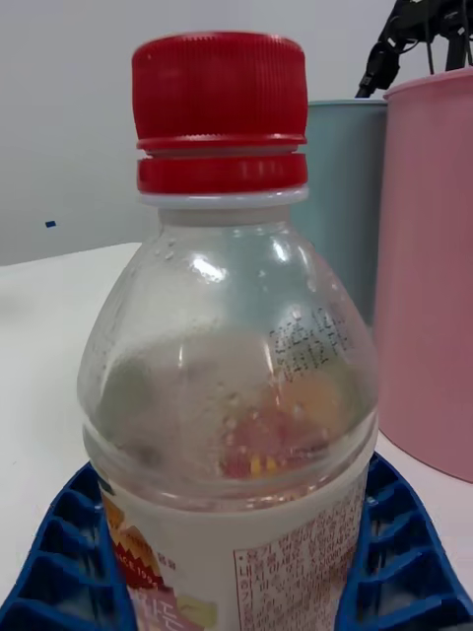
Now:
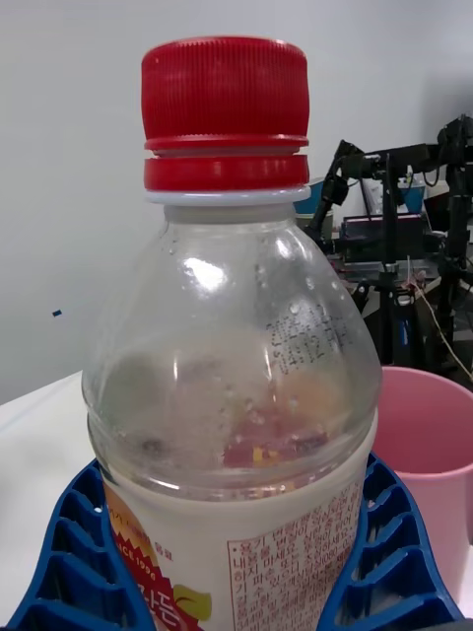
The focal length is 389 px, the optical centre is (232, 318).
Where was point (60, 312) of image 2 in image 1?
[54, 223]
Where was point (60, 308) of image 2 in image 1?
[54, 219]
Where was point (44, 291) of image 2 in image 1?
[38, 195]
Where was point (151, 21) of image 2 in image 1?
out of view
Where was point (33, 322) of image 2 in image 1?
[22, 229]
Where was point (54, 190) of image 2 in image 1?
[58, 80]
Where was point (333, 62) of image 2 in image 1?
out of view
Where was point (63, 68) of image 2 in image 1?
out of view
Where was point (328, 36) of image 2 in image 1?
out of view
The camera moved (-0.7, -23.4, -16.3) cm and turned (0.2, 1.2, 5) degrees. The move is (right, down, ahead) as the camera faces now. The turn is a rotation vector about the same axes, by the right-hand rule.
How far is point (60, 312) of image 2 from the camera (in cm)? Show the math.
In image 1: (54, 223)
Lens distortion: small
Without the rotation = (54, 223) rotated by (-0.2, -1.2, -5) degrees = (37, 240)
Parallax in y = 240 - 312 = -72 px
Pixels from centre = 240 - 318 = -78 px
Depth = (focal length * move down - pixels from centre * move ahead) / parallax = (389 * (-23.4) - (-78) * (-16.3)) / (-72) = (-9102.6 - 1271.4) / (-72) = -10374 / (-72) = 144.1 cm
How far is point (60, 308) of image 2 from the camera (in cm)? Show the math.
In image 1: (54, 219)
Lens distortion: small
Without the rotation = (54, 219) rotated by (-0.2, -1.2, -5) degrees = (36, 236)
Parallax in y = 236 - 308 = -72 px
Pixels from centre = 236 - 318 = -82 px
Depth = (focal length * move down - pixels from centre * move ahead) / parallax = (389 * (-23.4) - (-82) * (-16.3)) / (-72) = (-9102.6 - 1336.6) / (-72) = -10439.2 / (-72) = 145.0 cm
